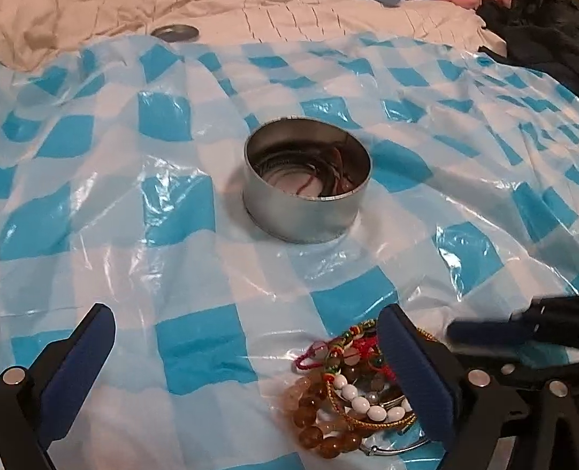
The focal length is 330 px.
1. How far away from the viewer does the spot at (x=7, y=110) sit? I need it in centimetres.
27.2 cm
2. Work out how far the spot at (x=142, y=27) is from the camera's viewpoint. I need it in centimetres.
56.8 cm
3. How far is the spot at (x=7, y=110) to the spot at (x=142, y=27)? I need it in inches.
16.9 in
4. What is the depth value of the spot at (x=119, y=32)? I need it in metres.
0.554 m
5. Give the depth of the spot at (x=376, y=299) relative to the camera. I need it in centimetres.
21.7 cm
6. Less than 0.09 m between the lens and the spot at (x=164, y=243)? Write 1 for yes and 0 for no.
0
